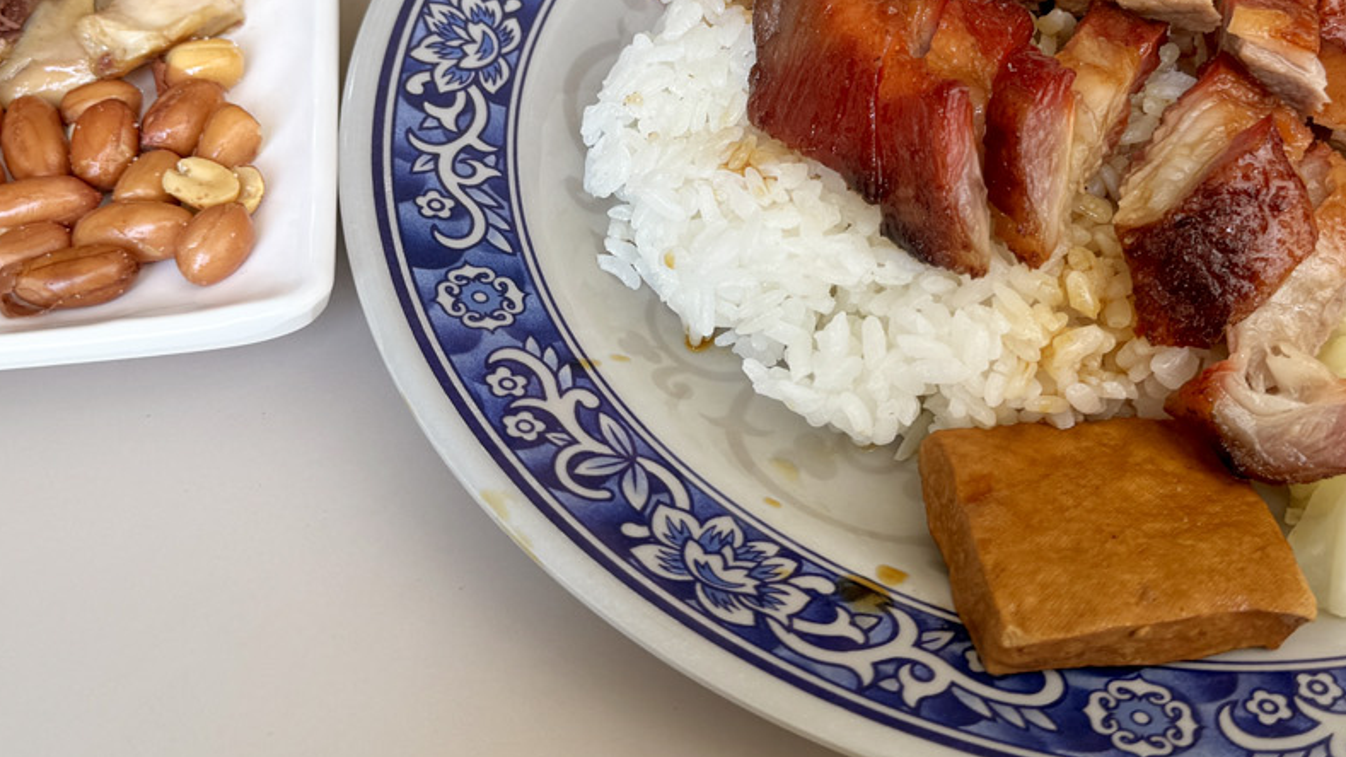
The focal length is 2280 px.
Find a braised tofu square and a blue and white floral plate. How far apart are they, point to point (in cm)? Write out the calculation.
Braised tofu square: pixel (1108, 548), depth ≈ 31.9 cm
Blue and white floral plate: pixel (841, 519), depth ≈ 35.0 cm
Offset across the image ≈ 3.6 cm
Depth offset = 35.0 - 31.9 = 3.1 cm
Distance = √(offset across the image² + depth offset²) = √(3.6² + 3.1²) = 4.8 cm
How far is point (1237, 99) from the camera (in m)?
0.361
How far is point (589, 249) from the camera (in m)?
0.380
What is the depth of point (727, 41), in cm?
38.7
